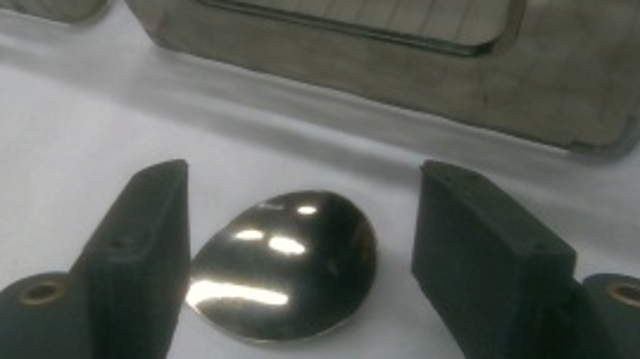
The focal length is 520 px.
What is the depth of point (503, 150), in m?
0.134
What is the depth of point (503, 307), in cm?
7.1
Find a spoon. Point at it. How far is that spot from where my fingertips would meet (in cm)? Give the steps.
Where the fingertips would meet: pixel (297, 194), depth ≈ 11.2 cm
Spoon: pixel (284, 269), depth ≈ 12.0 cm
Ahead = object depth − fingertip depth = 12.0 − 11.2 = 0.8 cm
Right of the fingertips ≈ -0.2 cm
Down from the fingertips ≈ 1.8 cm
Distance = √(ahead² + right² + down²) = √(0.8² + (-0.2)² + 1.8²) = 2.0 cm
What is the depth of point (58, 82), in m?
0.193
